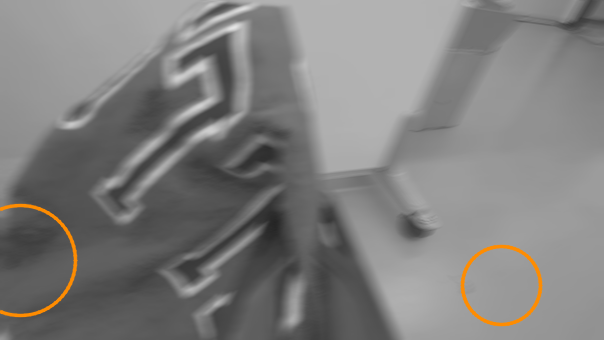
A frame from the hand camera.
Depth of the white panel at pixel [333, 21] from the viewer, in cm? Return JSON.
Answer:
{"answer_cm": 61.2}
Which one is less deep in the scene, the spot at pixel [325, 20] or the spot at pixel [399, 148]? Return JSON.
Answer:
{"answer": "spot at pixel [325, 20]"}
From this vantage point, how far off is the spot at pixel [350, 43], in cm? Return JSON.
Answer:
{"answer_cm": 65.3}
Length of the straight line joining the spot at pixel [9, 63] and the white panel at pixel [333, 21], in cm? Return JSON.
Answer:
{"answer_cm": 48.6}
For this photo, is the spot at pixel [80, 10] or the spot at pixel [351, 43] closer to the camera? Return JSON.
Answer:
{"answer": "spot at pixel [80, 10]"}
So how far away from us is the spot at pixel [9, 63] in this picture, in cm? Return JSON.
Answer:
{"answer_cm": 46.9}
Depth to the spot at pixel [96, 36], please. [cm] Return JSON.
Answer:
{"answer_cm": 49.0}
